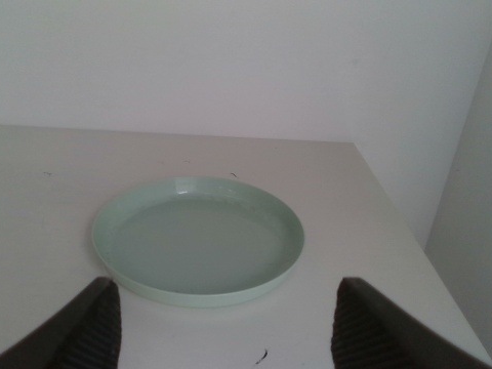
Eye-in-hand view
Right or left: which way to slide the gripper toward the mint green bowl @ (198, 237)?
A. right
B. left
B.
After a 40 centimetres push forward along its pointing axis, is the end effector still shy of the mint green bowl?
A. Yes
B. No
B.
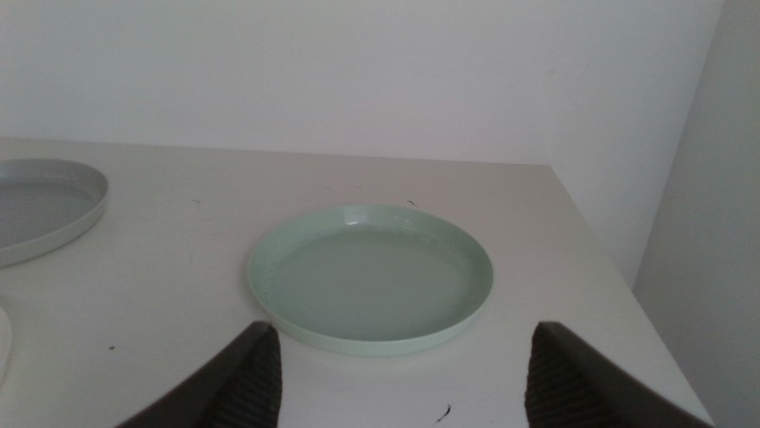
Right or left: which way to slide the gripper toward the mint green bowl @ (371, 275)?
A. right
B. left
B.
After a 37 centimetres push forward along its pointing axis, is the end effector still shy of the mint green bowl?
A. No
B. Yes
A.
